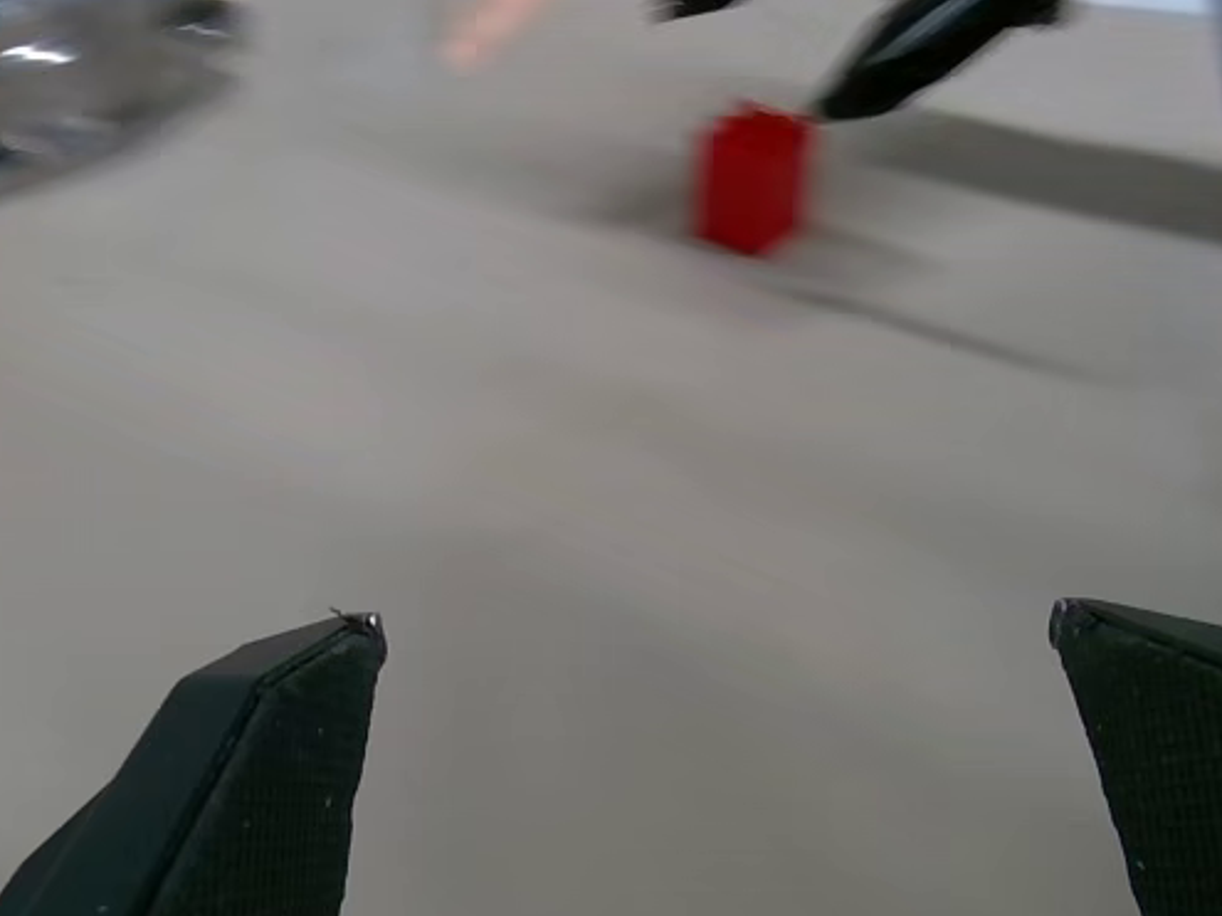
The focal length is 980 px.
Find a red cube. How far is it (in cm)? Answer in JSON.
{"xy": [751, 174], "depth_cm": 30.7}
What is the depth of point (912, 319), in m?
0.306
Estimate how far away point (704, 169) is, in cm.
31.4
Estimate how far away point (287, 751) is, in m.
0.076
